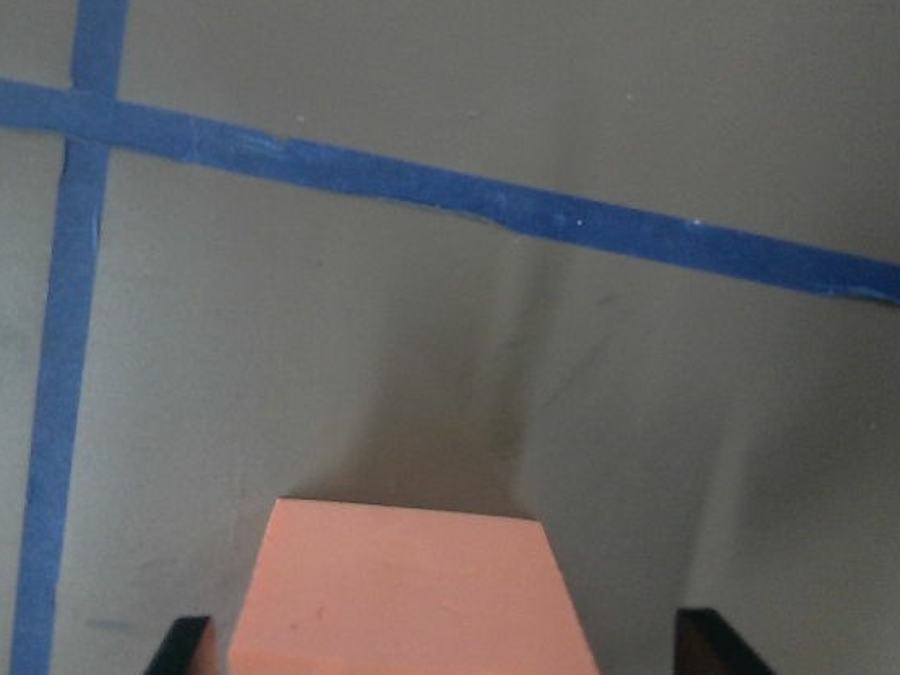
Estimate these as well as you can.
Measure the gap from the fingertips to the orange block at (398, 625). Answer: 1.5in
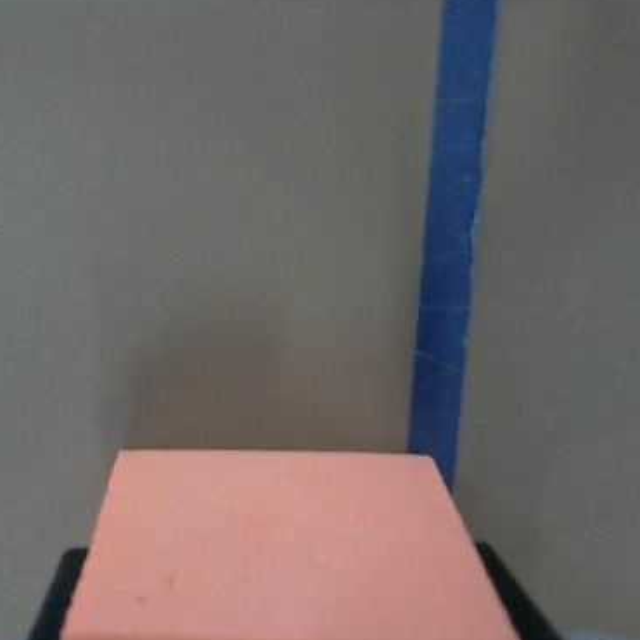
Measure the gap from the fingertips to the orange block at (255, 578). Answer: 2.0in
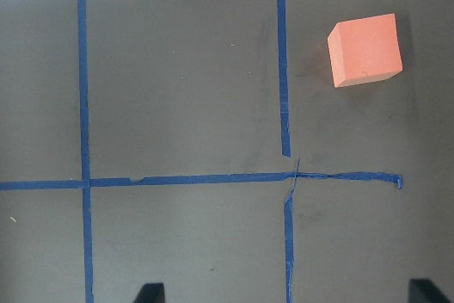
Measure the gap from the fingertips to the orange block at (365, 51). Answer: 12.2in
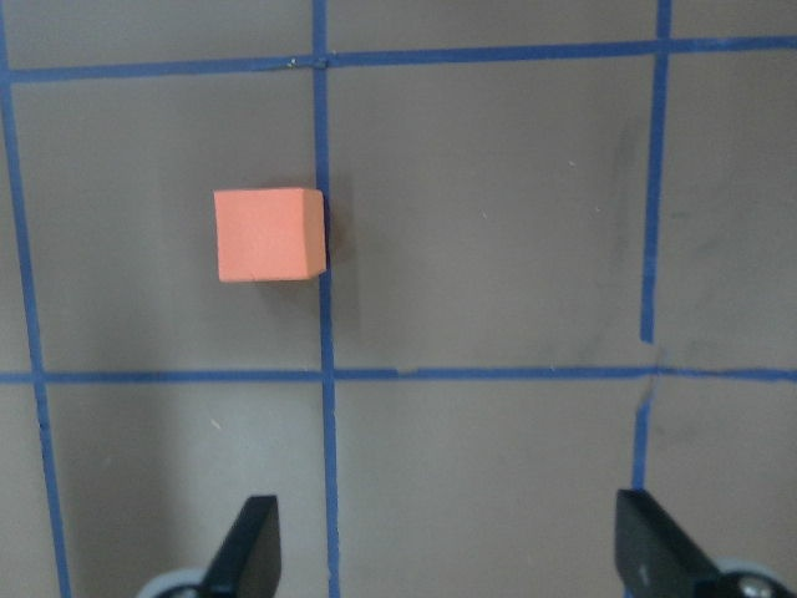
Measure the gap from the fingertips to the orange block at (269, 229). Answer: 10.1in
